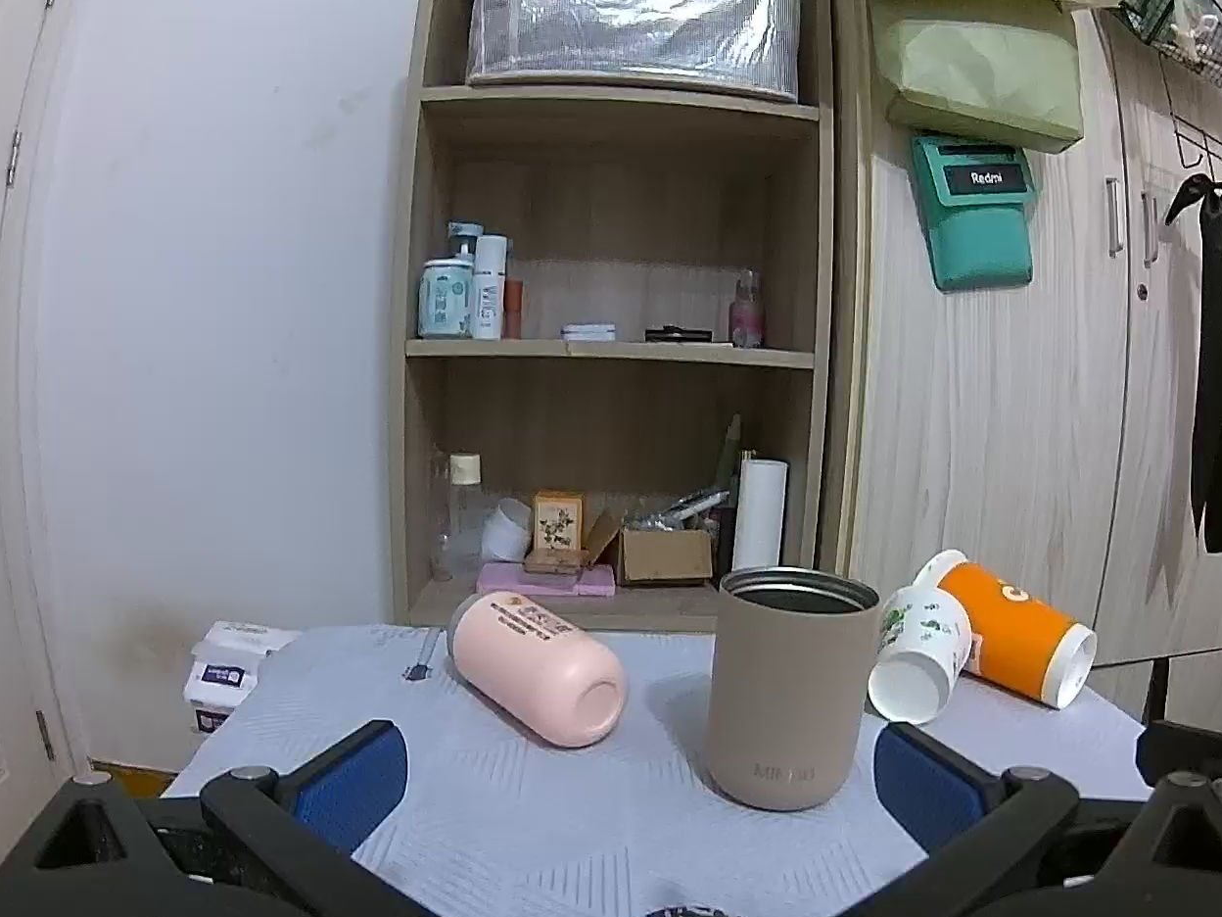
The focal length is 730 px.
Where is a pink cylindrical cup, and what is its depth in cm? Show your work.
Location: (539, 670)
Edges: (507, 714), (566, 621)
Span in the image = sqrt((566 - 507)^2 + (714 - 621)^2) = 110 px
True span: about 6.1 cm
Depth = focal length * true span / span in the image = 730 * 6.1 / 110 = 40.5 cm
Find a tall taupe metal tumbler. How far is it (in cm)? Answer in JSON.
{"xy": [791, 688], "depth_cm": 31.3}
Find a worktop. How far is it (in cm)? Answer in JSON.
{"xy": [527, 835], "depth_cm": 30.6}
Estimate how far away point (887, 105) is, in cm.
64.4
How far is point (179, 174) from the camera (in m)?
0.978
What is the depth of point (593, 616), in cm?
86.9
